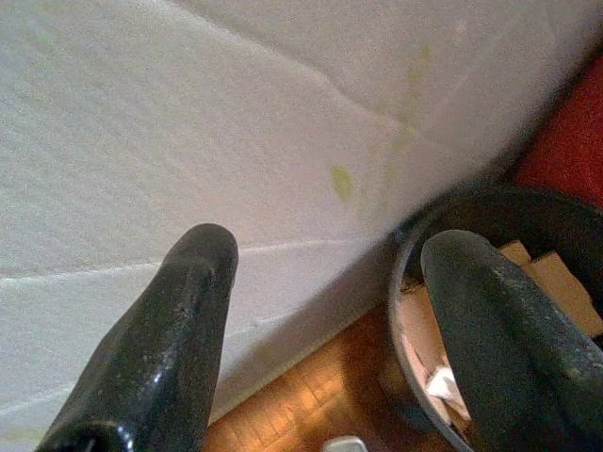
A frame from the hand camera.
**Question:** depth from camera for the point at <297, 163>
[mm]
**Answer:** 198 millimeters.

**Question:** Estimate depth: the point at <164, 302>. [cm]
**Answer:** 6.6 centimeters.

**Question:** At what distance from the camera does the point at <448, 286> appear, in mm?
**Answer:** 87 millimeters.

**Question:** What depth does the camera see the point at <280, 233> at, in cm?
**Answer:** 24.6 centimeters.

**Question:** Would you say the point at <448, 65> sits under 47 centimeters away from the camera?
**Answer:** Yes.

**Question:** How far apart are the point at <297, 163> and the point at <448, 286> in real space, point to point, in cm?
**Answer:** 12.5 centimeters.

